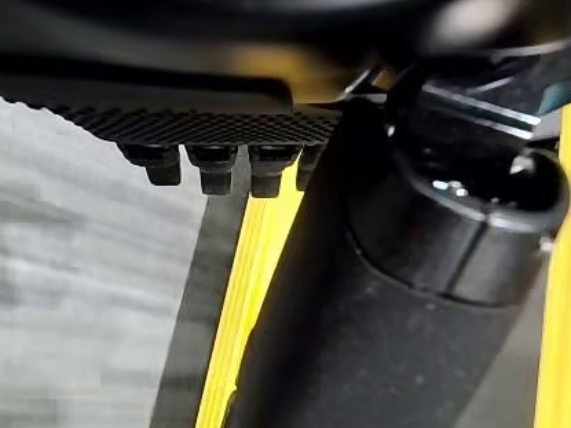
Tell me the distance from the viewpoint to the surface at (167, 321). I need it in cm. A rough figure will do. Format: JSON
Answer: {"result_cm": 71}
Tell me the distance from the viewpoint to the surface at (25, 227). I need it in cm. A rough figure will do. Format: JSON
Answer: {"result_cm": 56}
Tell me the distance from the viewpoint to the surface at (46, 174). I need it in cm. A rough figure will do. Format: JSON
Answer: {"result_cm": 58}
Tell me the distance from the viewpoint to the surface at (94, 359). I need it in cm. A rough figure will do. Format: JSON
Answer: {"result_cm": 62}
Tell me the distance from the viewpoint to the surface at (373, 281). I need it in cm. A rough figure will do. Format: JSON
Answer: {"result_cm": 6}
Tell me the distance from the viewpoint to the surface at (172, 336). I need it in cm. A rough figure will do. Format: JSON
Answer: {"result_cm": 71}
Estimate how far the surface at (46, 174) lies from the surface at (25, 227) in the physical scene. I need it in cm. A rough figure will do. Format: JSON
Answer: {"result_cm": 8}
